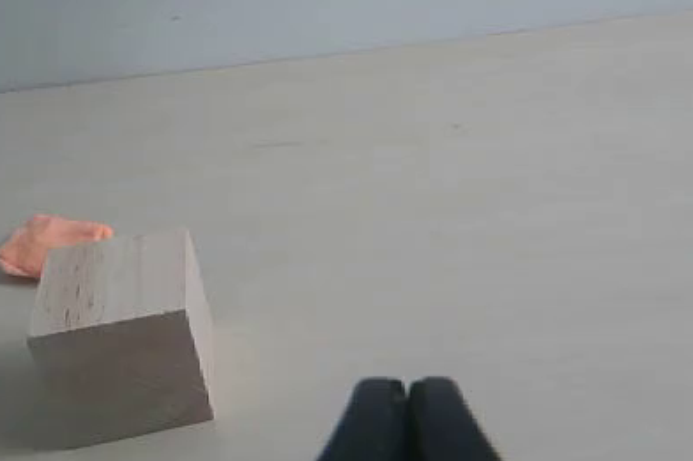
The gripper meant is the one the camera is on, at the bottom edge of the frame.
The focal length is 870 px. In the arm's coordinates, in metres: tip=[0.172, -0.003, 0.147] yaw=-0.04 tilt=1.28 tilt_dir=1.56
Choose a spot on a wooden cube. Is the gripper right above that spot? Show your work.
Wooden cube: at (124, 334)
Spot straight below the gripper: below the picture
Gap right in the picture ~ -0.115 m
Gap up in the picture ~ 0.159 m
Picture right, in the arm's axes = (cos(yaw), sin(yaw)) = (cos(-0.04), sin(-0.04)) = (0.999, -0.040)
Picture up, in the arm's axes = (-sin(yaw), cos(yaw)) = (0.040, 0.999)
Move = gap right * picture right + gap up * picture up = -0.115 * (0.999, -0.040) + 0.159 * (0.040, 0.999) = (-0.109, 0.163) m
New position = tip + move = (0.172, -0.003) + (-0.109, 0.163) = (0.063, 0.160) m
Distance to move = sqrt((-0.109)**2 + 0.163**2) = 0.196 m
Lined up (within 0.02 m)? 0.196 >= 0.02, so no
